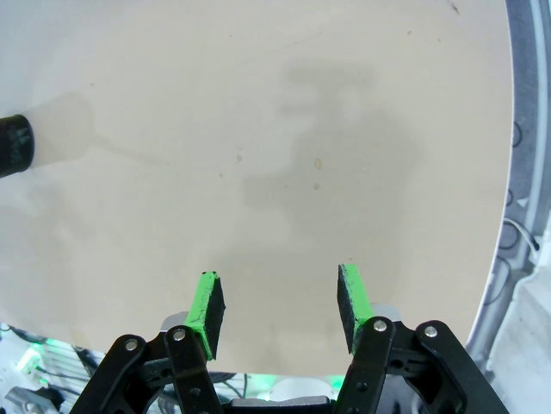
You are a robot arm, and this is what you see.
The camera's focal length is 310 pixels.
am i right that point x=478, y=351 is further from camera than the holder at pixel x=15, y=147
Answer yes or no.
yes
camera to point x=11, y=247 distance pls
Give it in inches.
14.5 inches
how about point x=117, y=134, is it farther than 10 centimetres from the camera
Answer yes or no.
yes
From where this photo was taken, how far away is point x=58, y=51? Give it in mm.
275 millimetres
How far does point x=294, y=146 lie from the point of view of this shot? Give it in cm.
29.8 centimetres
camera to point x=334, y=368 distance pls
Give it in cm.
39.2 centimetres
